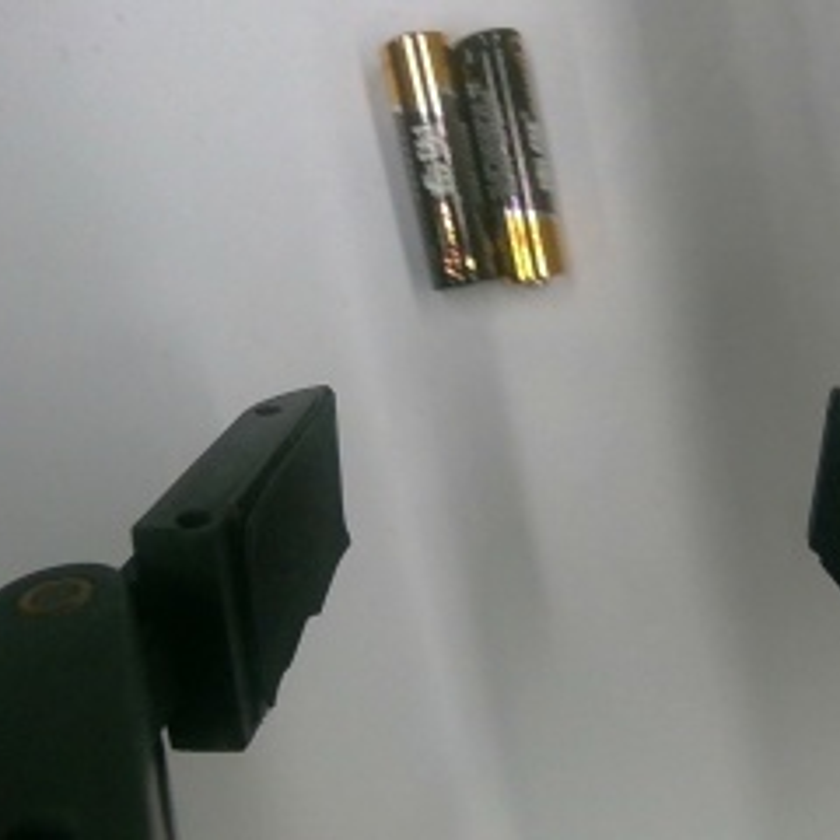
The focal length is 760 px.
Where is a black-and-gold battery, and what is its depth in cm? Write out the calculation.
Location: (519, 215)
Edges: (481, 162), (544, 151)
Size in the image = √((544 − 481)² + (162 − 151)²) = 64 px
True size ≈ 1.2 cm
Depth = focal length × true size ÷ size in the image = 760 × 1.2 ÷ 64 = 14.2 cm
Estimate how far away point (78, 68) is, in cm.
15.0
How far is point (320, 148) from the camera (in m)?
0.158
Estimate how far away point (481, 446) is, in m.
0.174
